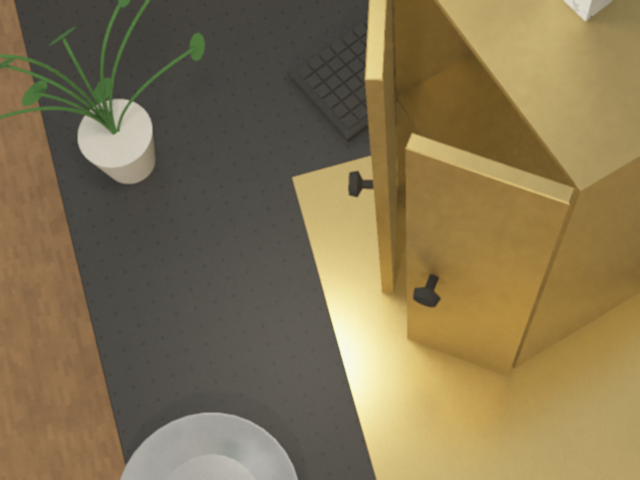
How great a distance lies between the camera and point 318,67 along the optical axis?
1476 millimetres

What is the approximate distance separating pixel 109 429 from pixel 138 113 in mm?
918

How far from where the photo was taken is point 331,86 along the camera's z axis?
146.5 cm

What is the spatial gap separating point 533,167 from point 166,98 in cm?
57.7

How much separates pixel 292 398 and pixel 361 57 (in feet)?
1.512

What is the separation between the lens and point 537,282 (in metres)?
0.990

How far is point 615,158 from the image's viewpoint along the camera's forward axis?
0.822 meters

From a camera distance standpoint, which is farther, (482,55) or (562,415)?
(562,415)

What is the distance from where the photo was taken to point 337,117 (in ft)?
4.763

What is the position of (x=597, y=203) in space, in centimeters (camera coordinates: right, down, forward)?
(21.7, -2.9, 87.3)

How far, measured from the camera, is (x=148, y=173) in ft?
4.771

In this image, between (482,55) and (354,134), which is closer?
(482,55)

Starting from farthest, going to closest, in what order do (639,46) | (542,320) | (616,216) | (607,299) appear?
(607,299) → (542,320) → (616,216) → (639,46)

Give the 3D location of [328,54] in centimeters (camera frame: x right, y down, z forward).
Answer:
(1.1, -24.6, 148.1)

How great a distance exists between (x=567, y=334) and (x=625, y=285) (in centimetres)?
10.6

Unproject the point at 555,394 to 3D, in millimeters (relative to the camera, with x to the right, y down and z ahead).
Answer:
(278, 183, 1319)

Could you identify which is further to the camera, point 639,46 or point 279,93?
point 279,93

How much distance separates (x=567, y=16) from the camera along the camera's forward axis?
34.09 inches

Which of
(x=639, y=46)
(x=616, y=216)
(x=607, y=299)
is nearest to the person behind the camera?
(x=639, y=46)

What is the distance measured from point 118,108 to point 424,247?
1.776ft

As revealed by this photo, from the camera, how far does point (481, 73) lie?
1.159m

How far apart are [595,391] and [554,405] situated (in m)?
0.051

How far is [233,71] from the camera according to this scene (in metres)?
1.503
